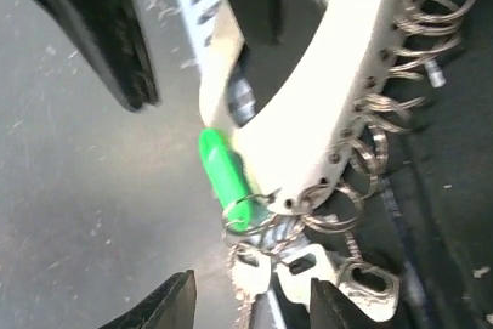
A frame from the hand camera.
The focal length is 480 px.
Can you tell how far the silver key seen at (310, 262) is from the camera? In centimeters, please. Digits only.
19.3
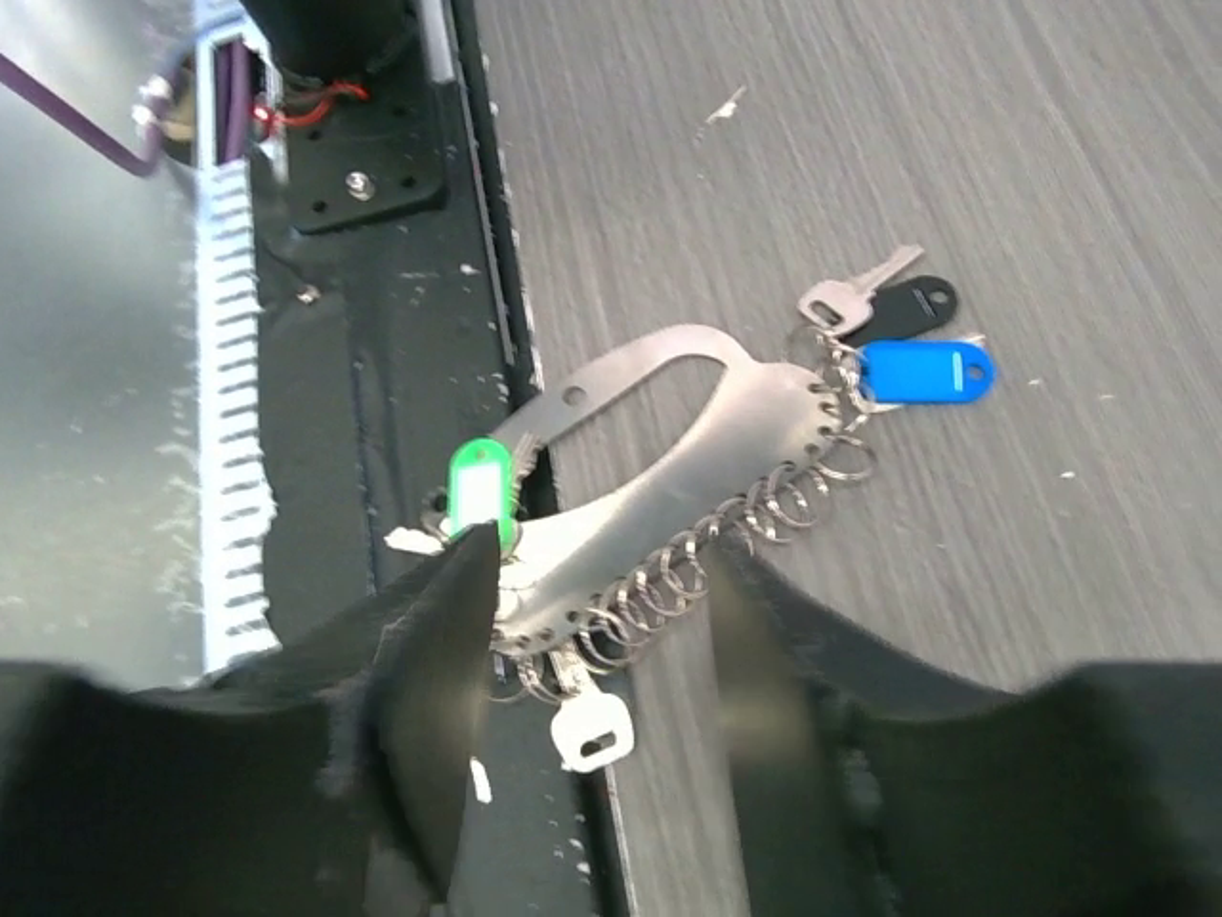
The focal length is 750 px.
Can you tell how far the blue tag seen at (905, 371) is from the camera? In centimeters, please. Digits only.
26.3
